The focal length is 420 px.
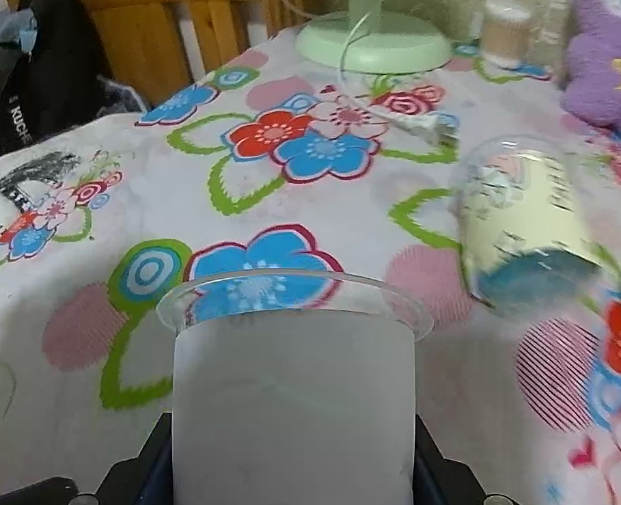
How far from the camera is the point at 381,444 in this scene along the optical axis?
0.082 m

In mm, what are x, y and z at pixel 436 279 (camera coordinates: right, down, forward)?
(69, 13, 223)

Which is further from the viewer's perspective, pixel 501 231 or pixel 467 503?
pixel 501 231

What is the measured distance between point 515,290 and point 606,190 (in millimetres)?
175

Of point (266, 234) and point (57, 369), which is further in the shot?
point (266, 234)

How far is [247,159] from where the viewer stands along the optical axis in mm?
303

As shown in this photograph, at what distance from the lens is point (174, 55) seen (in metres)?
0.719

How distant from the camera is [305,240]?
246mm

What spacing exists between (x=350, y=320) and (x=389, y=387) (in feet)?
0.059

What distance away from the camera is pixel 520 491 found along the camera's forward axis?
0.146 m

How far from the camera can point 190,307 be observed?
0.714ft

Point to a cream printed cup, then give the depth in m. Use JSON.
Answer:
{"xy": [518, 219], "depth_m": 0.173}

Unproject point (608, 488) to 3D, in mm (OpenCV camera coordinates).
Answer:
(146, 104, 139)

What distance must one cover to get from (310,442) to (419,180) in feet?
0.755

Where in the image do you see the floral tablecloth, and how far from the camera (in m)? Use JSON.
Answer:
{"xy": [88, 232], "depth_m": 0.267}

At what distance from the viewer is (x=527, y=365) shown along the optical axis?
0.186 m

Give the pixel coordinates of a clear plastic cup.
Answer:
(293, 430)

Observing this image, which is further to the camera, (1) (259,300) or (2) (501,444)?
(1) (259,300)

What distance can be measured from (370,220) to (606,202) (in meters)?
0.192

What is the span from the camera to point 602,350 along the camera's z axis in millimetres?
187
